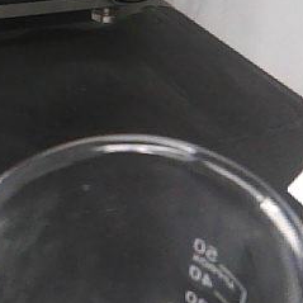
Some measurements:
Q1. How far is the surface at (60, 302) from me, looking through this camera, in metres? Format: JSON
A1. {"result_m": 0.118}

Q2. Is the camera closer to the surface at (266, 0) than to the surface at (120, 180)? Format: JSON
A2. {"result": false}

Q3. Give me the depth of the surface at (179, 241). Use metres. Format: JSON
A3. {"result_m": 0.118}

Q4. I want to know how far the surface at (180, 120) is from the camera. Use metres. Format: JSON
A4. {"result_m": 0.858}

Q5. What's the camera's distance to the surface at (60, 219), in metres? Format: JSON
A5. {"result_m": 0.116}

